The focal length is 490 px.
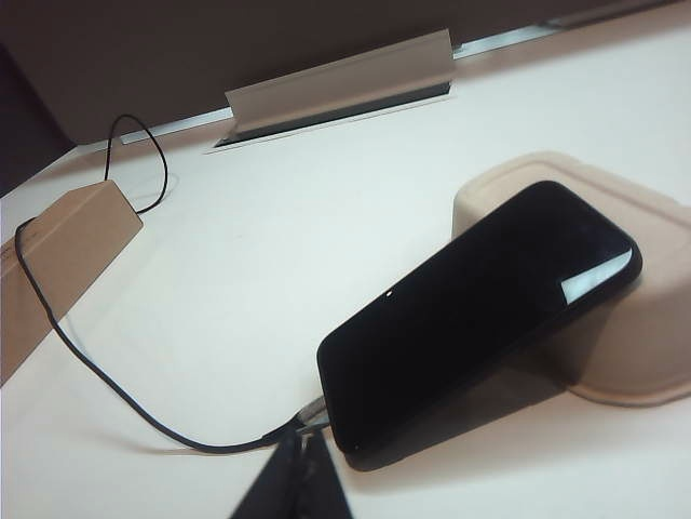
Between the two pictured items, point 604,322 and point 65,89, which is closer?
point 604,322

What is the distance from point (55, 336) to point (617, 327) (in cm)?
44.9

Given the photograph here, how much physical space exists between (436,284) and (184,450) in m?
0.175

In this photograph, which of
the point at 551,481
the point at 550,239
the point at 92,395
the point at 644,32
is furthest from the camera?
the point at 644,32

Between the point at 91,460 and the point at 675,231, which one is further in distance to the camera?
the point at 91,460

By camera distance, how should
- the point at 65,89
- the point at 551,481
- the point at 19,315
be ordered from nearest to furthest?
the point at 551,481 < the point at 19,315 < the point at 65,89

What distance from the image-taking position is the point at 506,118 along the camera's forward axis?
1.682 ft

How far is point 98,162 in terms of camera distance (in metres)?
0.943

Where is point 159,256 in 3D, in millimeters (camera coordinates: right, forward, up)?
(-200, 512, 1)

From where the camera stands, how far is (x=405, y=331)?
252 millimetres

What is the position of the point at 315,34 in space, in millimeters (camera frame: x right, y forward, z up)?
(-54, 747, 339)

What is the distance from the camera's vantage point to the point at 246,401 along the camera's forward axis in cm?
30.2

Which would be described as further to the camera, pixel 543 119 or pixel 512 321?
pixel 543 119

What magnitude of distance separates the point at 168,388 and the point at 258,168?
0.362 metres

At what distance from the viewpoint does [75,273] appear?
493 millimetres

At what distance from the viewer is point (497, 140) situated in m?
0.478

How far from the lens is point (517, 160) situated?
0.333m

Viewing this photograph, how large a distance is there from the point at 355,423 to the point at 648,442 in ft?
0.415

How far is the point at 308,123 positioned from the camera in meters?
0.722

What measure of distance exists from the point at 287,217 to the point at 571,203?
0.304m

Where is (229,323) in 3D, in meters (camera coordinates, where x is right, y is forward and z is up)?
(-0.093, 0.375, -0.050)

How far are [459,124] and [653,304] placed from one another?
371mm

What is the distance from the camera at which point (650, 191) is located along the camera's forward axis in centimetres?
26.5
